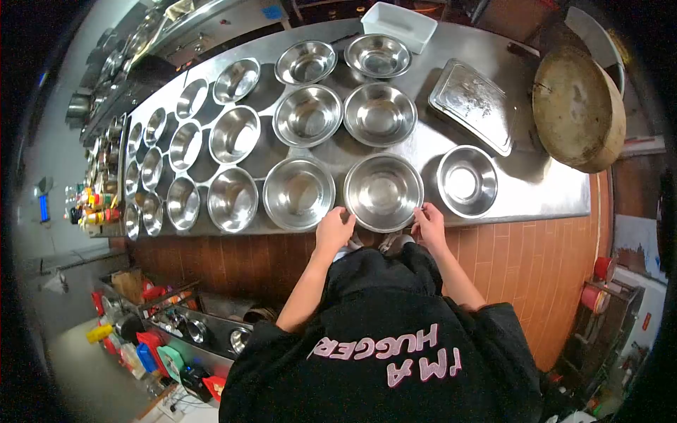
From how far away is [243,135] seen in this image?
0.603 meters

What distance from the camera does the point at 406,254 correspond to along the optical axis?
0.583m

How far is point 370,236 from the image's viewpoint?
4.726 feet

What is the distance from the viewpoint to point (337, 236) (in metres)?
0.459

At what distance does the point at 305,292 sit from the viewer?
43.5 centimetres

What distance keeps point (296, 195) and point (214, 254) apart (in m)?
1.360

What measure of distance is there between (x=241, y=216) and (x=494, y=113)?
805mm

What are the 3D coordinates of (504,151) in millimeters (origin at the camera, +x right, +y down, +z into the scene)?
(464, -207, 469)

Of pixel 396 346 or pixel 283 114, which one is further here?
pixel 283 114

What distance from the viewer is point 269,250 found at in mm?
1494

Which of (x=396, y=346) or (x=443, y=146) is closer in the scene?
(x=396, y=346)

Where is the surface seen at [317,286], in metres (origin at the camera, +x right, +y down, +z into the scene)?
(-0.054, 0.134, 0.444)

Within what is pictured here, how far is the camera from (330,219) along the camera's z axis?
0.489 meters

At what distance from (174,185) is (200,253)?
113.7cm

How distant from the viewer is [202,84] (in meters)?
0.551

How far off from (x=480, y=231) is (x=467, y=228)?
118 millimetres

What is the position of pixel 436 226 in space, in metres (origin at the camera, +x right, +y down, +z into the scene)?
(0.216, 0.007, 0.464)

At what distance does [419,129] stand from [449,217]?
27.3cm

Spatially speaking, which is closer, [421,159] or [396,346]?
[396,346]

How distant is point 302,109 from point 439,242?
518 millimetres

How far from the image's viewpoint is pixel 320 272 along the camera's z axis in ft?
1.462
